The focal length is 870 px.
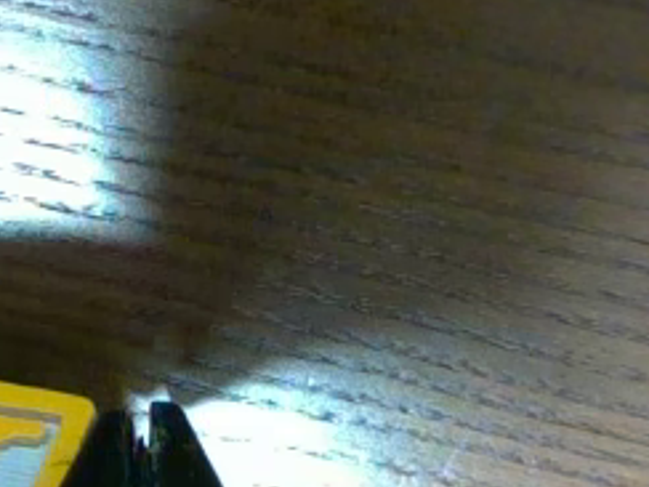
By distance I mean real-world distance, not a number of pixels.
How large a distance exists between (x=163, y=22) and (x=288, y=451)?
0.173 feet

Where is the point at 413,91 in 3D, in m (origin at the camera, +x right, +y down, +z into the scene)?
(0.008, -0.015, 0.088)

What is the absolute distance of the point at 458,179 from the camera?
0.092 m

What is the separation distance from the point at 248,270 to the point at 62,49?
0.103 feet

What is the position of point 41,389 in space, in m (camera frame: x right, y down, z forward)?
(-0.032, 0.017, 0.096)

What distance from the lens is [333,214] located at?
0.307 feet

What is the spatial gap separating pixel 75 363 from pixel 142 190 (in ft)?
0.080

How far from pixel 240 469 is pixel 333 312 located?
0.96 inches

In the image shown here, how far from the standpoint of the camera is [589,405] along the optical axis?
0.104 metres

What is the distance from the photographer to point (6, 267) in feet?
0.314

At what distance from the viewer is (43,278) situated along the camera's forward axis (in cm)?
9.6

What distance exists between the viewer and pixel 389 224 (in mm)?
94

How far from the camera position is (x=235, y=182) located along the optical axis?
0.092 metres

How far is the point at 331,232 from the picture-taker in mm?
95

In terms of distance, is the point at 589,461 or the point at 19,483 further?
the point at 589,461

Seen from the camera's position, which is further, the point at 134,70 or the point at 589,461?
the point at 589,461

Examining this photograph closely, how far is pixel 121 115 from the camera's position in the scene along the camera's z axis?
8.8cm

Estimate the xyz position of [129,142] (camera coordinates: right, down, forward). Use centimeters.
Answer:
(-2.1, -1.1, 9.0)

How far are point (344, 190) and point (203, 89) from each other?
18 millimetres

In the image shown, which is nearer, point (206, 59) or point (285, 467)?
point (206, 59)
